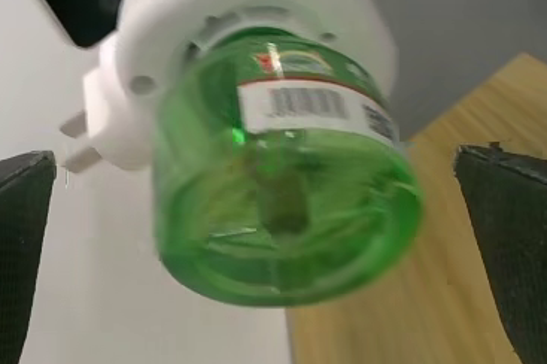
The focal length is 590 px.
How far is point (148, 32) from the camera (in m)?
0.119
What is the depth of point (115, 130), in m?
0.141
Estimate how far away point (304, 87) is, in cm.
9.6
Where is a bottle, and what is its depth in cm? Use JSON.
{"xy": [286, 185], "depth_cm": 9.4}
